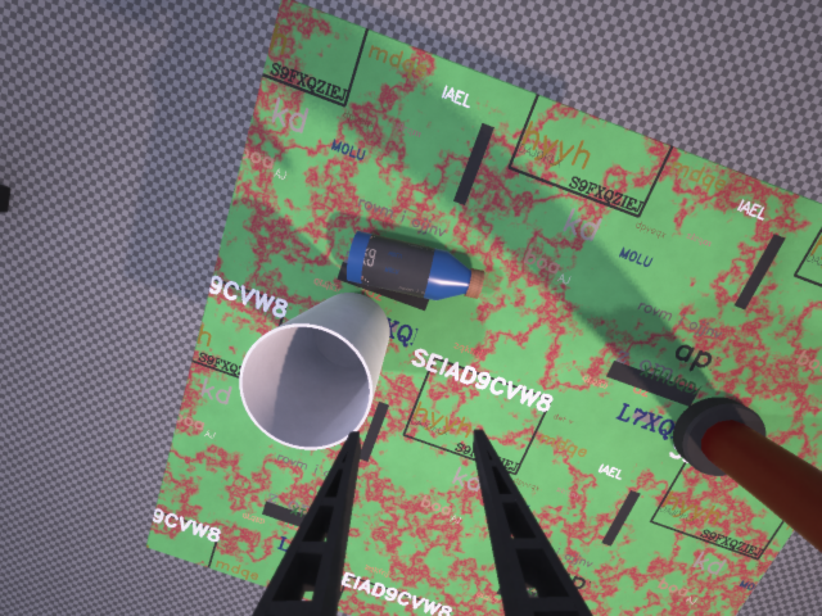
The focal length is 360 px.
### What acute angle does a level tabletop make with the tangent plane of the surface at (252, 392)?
89 degrees

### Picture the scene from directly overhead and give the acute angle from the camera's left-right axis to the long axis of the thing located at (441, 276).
13 degrees

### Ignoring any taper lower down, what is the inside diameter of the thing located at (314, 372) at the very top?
9.3 centimeters

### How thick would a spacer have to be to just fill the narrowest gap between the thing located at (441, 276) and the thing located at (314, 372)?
1.6 centimeters

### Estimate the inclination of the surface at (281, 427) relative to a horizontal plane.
89 degrees

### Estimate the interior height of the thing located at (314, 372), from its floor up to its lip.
15.8 centimeters

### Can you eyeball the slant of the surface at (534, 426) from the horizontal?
0 degrees

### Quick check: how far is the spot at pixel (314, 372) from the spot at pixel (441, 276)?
16.5 centimeters

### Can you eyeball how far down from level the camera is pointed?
78 degrees

